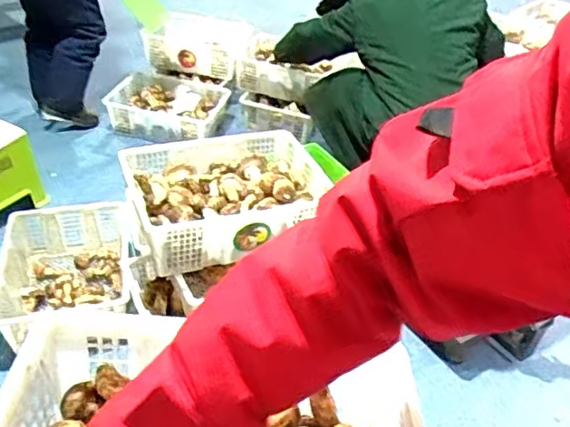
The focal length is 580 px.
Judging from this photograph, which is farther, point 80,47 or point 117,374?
point 80,47

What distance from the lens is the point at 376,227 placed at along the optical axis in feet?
1.161

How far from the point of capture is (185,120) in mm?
2088

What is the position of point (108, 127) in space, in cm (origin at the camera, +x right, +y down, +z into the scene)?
(-65.8, -32.2, 216.2)

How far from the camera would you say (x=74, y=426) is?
517 mm

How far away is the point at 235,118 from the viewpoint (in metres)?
2.310

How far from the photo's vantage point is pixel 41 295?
156.0cm

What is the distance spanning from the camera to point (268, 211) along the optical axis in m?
1.291

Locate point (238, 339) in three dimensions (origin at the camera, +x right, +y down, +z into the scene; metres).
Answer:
(-0.030, 0.082, 0.376)

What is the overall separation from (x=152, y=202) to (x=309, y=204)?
37.0 cm

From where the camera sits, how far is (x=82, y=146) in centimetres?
210.1

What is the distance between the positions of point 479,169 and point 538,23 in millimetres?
2618

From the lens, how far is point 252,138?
4.911 feet

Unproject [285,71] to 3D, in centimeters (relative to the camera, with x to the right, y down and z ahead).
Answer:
(0.0, -54.8, 224.2)

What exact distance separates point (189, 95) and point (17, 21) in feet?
2.558

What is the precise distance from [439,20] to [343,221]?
1552 millimetres

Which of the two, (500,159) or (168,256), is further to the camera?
(168,256)

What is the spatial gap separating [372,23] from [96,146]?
107.3 cm

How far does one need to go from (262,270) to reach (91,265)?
1.426 metres

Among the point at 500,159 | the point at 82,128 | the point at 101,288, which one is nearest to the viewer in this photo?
the point at 500,159

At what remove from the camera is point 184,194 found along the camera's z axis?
1.339 m

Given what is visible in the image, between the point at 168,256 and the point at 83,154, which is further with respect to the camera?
the point at 83,154

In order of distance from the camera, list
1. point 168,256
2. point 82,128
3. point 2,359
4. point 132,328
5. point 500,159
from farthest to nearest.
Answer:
point 82,128, point 2,359, point 168,256, point 132,328, point 500,159
